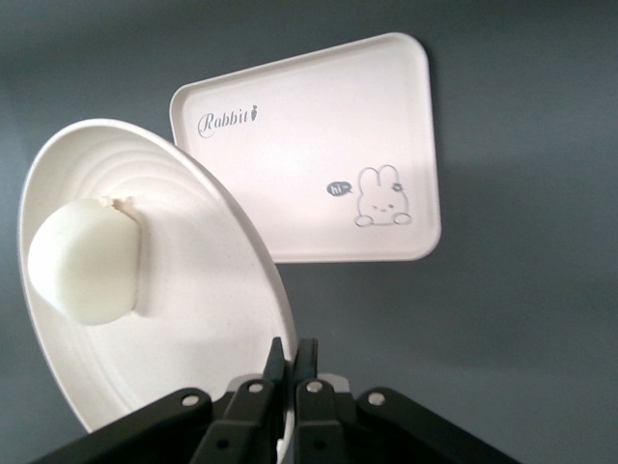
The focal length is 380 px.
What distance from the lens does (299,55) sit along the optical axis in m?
0.39

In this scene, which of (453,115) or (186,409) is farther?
(453,115)

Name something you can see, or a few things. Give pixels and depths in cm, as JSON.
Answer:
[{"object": "bun", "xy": [86, 260], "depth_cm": 17.8}, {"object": "plate", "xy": [193, 272], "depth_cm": 18.2}, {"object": "tray", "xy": [319, 145], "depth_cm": 40.7}]

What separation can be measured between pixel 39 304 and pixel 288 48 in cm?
32.7

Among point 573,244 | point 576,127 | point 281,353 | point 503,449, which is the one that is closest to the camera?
point 281,353

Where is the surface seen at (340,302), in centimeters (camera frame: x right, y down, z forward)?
(3.4, 8.1, 44.3)

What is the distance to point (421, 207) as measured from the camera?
15.06 inches

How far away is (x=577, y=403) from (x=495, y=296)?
0.13 meters

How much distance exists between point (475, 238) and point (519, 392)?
0.17 meters

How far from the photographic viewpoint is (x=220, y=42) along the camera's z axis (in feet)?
1.39

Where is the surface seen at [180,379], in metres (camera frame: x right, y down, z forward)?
(-0.074, 0.082, 0.208)

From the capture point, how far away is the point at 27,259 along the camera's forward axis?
213 mm

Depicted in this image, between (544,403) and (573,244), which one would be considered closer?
(573,244)

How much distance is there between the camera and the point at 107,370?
235 mm

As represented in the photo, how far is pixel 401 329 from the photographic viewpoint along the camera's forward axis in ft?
1.39

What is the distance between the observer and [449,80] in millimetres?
348

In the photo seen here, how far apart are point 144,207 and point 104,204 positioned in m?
0.02

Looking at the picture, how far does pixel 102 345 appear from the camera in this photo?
9.12 inches
